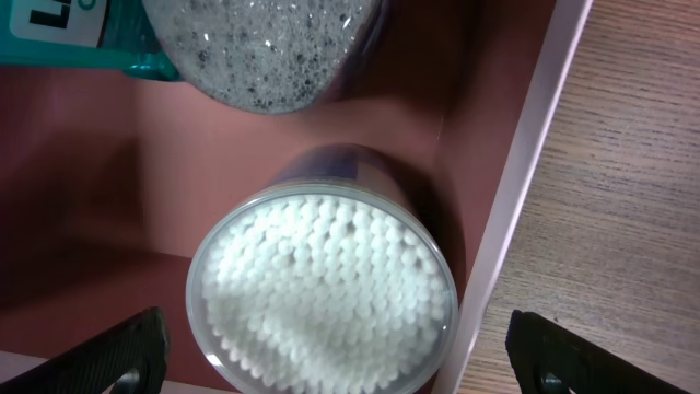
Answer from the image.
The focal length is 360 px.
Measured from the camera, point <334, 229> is 9.5 centimetres away.
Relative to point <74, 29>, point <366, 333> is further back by 2.5 centimetres.
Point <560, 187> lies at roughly 17.2 centimetres from the camera.
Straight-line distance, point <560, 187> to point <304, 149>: 12.6 centimetres.
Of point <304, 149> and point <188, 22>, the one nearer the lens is point <188, 22>.
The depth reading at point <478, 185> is 10.4 centimetres.
